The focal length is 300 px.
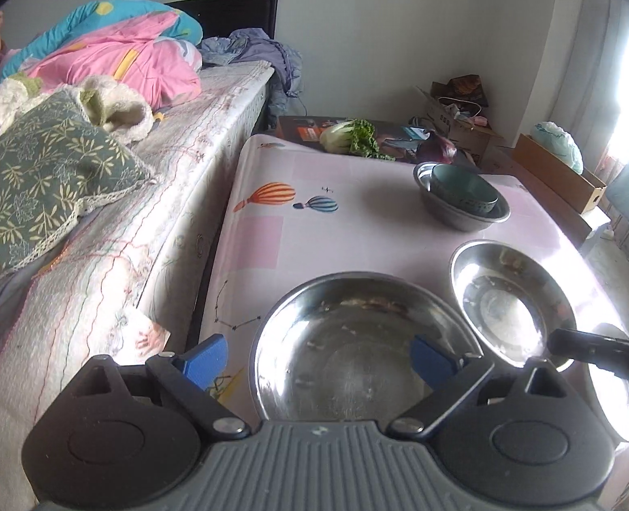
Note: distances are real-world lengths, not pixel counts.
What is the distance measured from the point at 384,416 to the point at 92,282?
0.265 meters

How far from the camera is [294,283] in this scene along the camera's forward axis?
1.045 ft

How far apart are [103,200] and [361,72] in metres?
1.796

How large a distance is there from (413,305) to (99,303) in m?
0.275

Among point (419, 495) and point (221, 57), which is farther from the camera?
point (221, 57)

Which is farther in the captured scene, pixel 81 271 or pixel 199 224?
pixel 199 224

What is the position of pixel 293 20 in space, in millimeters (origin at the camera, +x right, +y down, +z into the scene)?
(-127, -1396, 1391)

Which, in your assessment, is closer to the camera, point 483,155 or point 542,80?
point 542,80

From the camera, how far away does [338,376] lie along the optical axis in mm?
246

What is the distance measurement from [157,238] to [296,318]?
0.180 meters

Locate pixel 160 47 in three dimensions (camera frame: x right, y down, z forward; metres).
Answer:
(-0.437, -0.593, 0.624)

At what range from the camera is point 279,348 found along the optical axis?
243 millimetres

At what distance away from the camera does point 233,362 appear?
0.246m

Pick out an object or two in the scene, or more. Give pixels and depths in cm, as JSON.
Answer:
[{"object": "leafy cabbage", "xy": [348, 139], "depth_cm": 62.7}, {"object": "mattress", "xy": [162, 201], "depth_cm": 32.2}, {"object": "red onion", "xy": [436, 149], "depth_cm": 64.8}]

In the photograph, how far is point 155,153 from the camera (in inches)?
15.87

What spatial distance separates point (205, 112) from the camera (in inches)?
22.13

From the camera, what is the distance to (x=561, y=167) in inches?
31.70

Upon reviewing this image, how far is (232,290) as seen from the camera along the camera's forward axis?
31.1 centimetres
